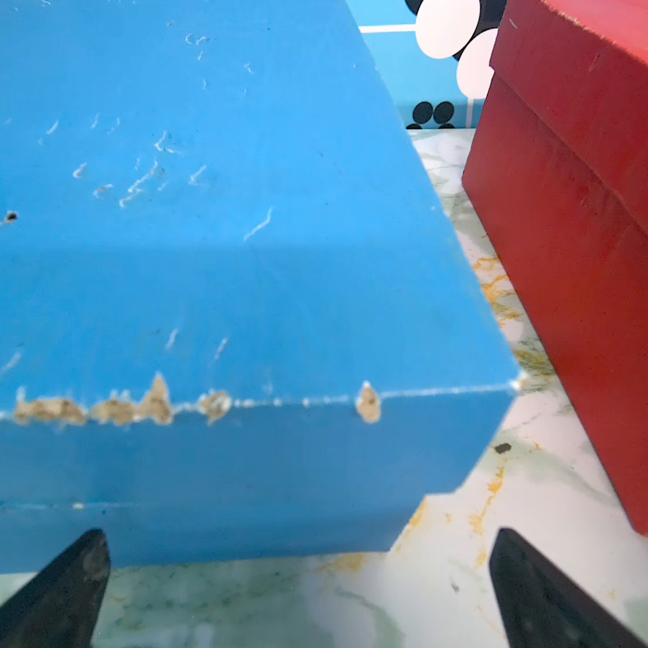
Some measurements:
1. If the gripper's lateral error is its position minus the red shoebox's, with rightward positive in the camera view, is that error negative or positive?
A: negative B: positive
A: negative
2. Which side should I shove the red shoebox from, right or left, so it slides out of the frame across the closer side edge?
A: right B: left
B: left
